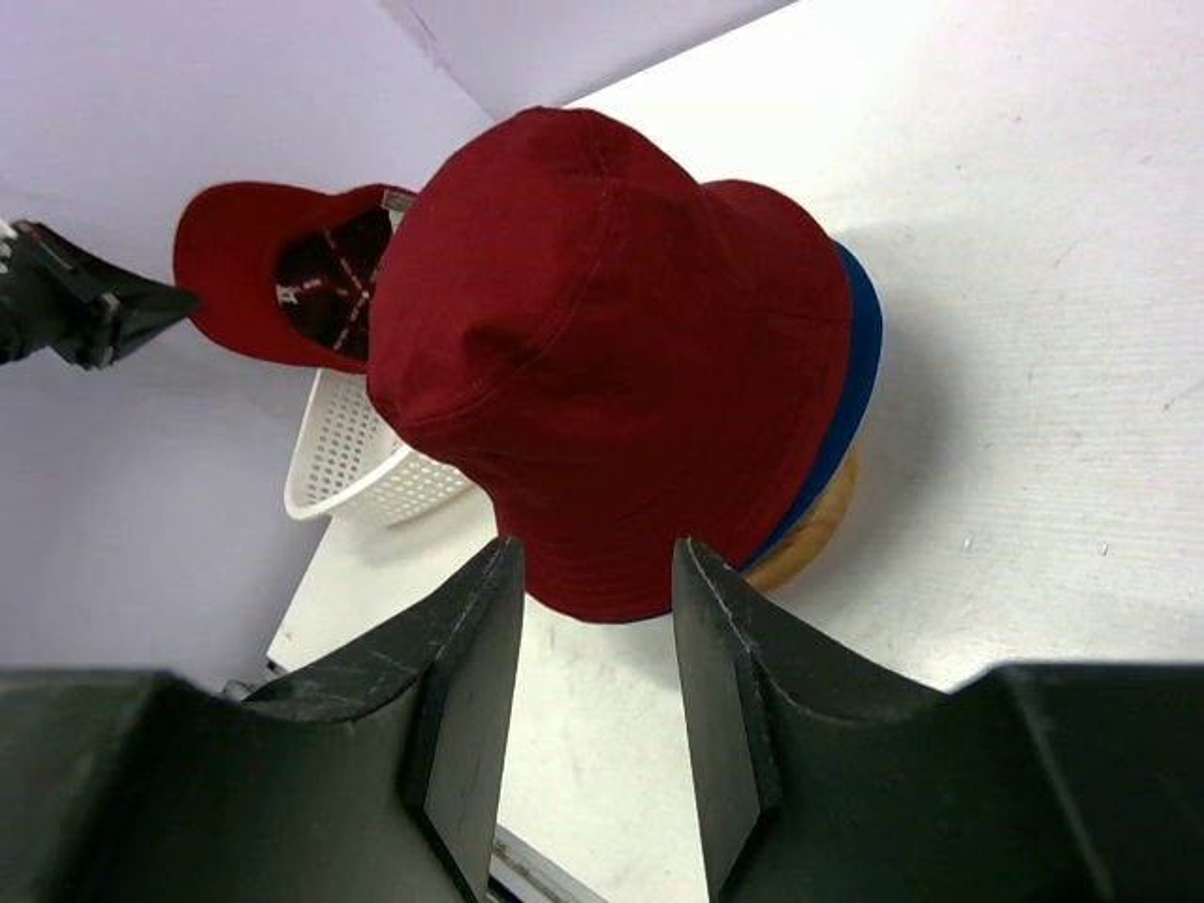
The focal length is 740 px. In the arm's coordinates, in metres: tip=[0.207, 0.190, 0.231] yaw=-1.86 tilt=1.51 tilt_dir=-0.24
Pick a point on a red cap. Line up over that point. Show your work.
Red cap: at (612, 333)
Going straight down, the gripper lands at: (985, 753)
Offset right in the picture: about -0.033 m
Offset up in the picture: about 0.115 m
Picture right, in the arm's axes = (cos(yaw), sin(yaw)) = (cos(-1.86), sin(-1.86)) = (-0.285, -0.958)
Picture up, in the arm's axes = (-sin(yaw), cos(yaw)) = (0.958, -0.285)
Move = offset right * picture right + offset up * picture up = -0.033 * (-0.285, -0.958) + 0.115 * (0.958, -0.285) = (0.120, -0.001) m
Target = tip + move = (0.207, 0.190) + (0.120, -0.001) = (0.327, 0.189) m
Distance to move = sqrt(0.120^2 + (-0.001)^2) = 0.120 m
Lined up before the move (within 0.02 m)? 0.120 >= 0.02, so no
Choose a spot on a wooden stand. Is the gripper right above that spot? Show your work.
Wooden stand: at (776, 569)
Going straight down, the gripper lands at: (985, 753)
Offset right in the picture: about -0.071 m
Offset up in the picture: about 0.099 m
Picture right, in the arm's axes = (cos(yaw), sin(yaw)) = (cos(-1.86), sin(-1.86)) = (-0.285, -0.958)
Picture up, in the arm's axes = (-sin(yaw), cos(yaw)) = (0.958, -0.285)
Move = offset right * picture right + offset up * picture up = -0.071 * (-0.285, -0.958) + 0.099 * (0.958, -0.285) = (0.115, 0.040) m
Target = tip + move = (0.207, 0.190) + (0.115, 0.040) = (0.322, 0.230) m
Distance to move = sqrt(0.115^2 + 0.040^2) = 0.122 m
Lined up (within 0.02 m)? 0.122 >= 0.02, so no
